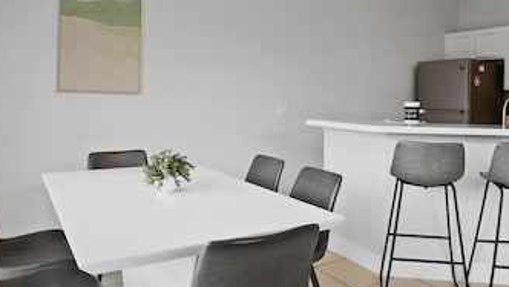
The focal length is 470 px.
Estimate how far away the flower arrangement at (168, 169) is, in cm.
234.8
